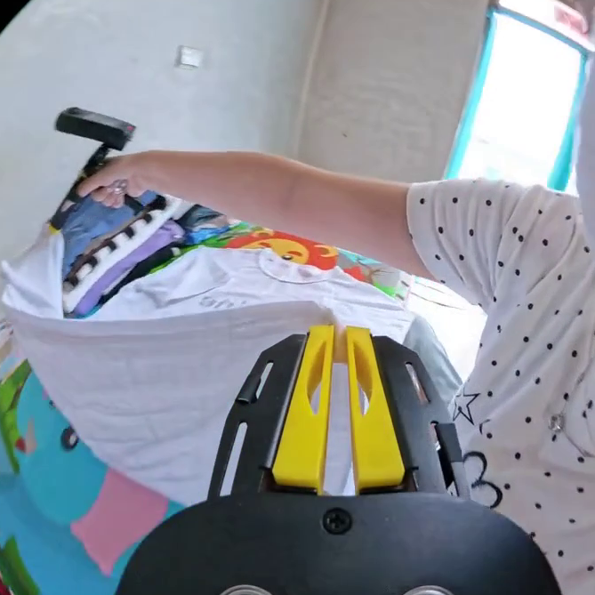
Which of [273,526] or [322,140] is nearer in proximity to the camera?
[273,526]

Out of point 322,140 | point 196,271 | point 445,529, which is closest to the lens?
point 445,529

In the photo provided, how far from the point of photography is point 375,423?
0.220 ft

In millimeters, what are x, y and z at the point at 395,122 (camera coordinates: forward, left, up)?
(1337, -581, 1178)

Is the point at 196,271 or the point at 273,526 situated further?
the point at 196,271

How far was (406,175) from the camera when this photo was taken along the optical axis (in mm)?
1475

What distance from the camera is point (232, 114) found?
3.523ft

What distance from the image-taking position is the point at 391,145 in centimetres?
142.1

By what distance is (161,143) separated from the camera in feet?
2.693

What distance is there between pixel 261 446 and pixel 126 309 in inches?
22.48

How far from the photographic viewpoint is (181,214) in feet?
2.387

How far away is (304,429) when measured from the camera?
69 millimetres

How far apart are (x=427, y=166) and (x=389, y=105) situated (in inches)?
19.43

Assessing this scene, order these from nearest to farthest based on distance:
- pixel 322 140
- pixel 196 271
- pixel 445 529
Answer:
pixel 445 529 < pixel 196 271 < pixel 322 140

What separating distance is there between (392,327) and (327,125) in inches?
64.75

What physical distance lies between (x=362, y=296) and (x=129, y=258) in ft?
2.017

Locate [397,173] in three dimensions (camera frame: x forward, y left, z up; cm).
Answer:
(149.7, -64.1, 86.1)

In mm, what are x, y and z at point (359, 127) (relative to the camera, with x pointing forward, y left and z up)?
(1453, -369, 1170)

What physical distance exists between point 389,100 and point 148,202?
1.559 metres

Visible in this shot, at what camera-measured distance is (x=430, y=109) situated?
1.198 metres

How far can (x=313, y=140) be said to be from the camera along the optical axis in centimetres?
162.0

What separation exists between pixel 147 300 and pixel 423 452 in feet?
1.977
